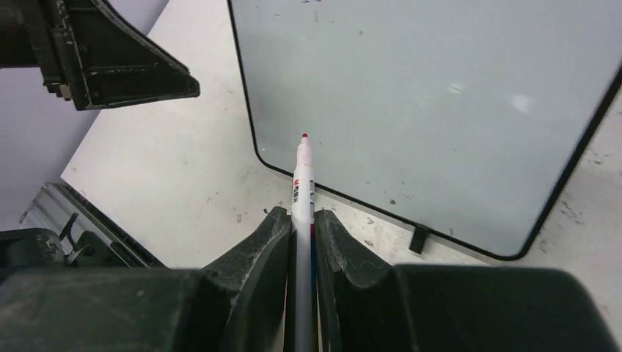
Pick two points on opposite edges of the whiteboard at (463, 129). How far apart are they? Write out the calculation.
Real size ≈ 30.1 cm
Edge pixels: (253, 129), (593, 129)
Size in the image = 593 - 253 = 340 px
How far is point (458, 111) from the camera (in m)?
0.23
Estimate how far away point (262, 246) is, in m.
0.09
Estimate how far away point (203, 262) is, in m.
0.42
